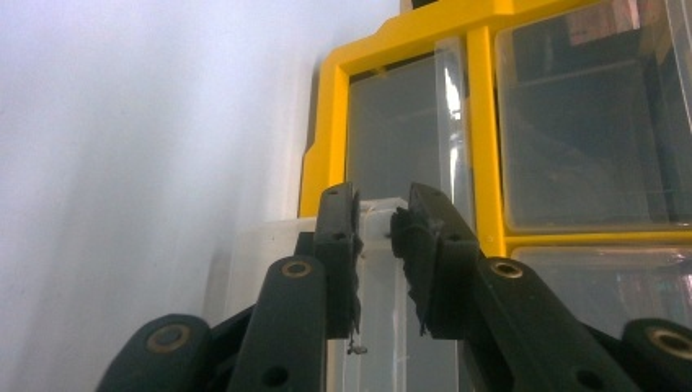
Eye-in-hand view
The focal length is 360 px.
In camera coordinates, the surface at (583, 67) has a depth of 171 millimeters.
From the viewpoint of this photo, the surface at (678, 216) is 141 millimeters away.
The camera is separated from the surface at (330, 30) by 277 millimeters.
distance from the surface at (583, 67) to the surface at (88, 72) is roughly 216 millimeters
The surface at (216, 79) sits 180 millimeters from the camera.
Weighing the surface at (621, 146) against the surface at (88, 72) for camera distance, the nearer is the surface at (88, 72).
